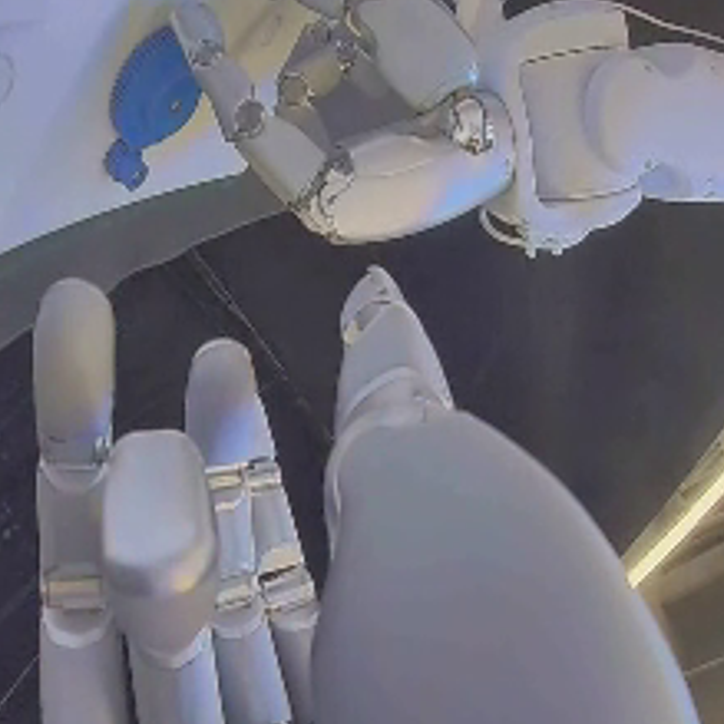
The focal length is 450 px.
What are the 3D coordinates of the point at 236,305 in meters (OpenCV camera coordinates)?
(-0.287, -0.108, 1.012)

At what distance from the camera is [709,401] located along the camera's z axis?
40.86 inches

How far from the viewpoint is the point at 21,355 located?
27.68 inches

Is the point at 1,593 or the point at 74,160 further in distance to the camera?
the point at 1,593

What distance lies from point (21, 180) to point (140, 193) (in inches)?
4.28

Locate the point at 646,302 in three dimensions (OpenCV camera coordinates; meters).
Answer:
(0.730, -0.149, 1.026)

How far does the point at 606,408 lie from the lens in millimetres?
1084

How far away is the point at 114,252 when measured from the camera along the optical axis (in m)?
0.31

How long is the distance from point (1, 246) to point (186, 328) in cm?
68.5

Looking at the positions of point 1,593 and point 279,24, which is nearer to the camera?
point 279,24

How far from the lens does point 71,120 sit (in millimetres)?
193

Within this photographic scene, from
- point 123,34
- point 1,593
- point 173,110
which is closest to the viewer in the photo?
point 123,34

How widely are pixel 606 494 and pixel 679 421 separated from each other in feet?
0.89

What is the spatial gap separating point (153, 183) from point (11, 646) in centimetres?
60.6

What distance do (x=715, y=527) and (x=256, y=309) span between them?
295.7cm

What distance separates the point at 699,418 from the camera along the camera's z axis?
1.05 metres

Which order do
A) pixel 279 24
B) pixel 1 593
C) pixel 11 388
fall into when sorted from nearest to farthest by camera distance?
pixel 279 24
pixel 1 593
pixel 11 388

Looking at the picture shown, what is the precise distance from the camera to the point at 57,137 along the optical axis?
0.628 ft

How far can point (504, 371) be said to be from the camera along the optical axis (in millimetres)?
1088

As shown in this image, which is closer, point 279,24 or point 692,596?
point 279,24

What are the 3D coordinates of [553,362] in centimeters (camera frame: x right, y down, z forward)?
(48.7, -1.1, 108.4)

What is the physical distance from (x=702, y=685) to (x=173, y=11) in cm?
319.5

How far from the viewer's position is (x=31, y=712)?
0.47 metres
